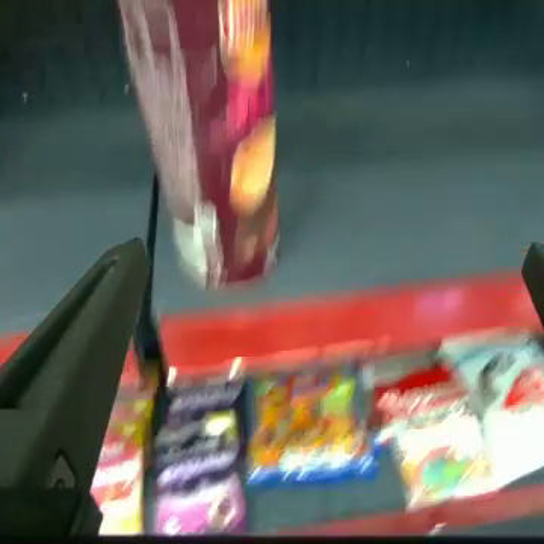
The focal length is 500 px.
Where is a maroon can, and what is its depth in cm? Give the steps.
Location: (218, 136)
Endpoints: (151, 144), (275, 139)
Apparent size = √((275 - 151)² + (144 - 139)²) = 124 px
Physical size ≈ 6.4 cm
Distance = focal length × physical size / apparent size = 500 × 6.4 / 124 = 25.8 cm
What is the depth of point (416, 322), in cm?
31.7
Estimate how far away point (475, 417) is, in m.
0.66
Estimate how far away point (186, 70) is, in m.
0.22
